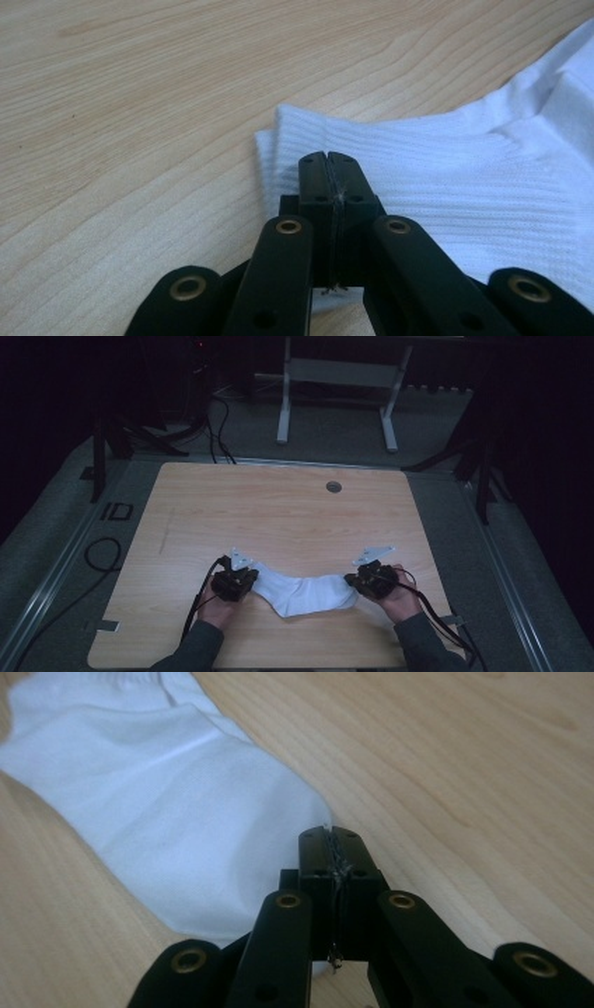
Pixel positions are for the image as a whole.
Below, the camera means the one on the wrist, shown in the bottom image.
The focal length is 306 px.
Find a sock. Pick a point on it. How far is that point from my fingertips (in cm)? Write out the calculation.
Where the fingertips would meet: at (320, 857), depth ≈ 11.2 cm
Sock: at (174, 812), depth ≈ 14.3 cm
Forward = object depth - fingertip depth = 14.3 - 11.2 = 3.1 cm
Right of the fingertips ≈ -6.6 cm
Down from the fingertips ≈ -1.9 cm
Distance = √(forward² + right² + down²) = √(3.1² + (-6.6)² + (-1.9)²) = 7.5 cm
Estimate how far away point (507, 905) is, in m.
0.144
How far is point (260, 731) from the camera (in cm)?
17.1
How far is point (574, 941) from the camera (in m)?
0.139
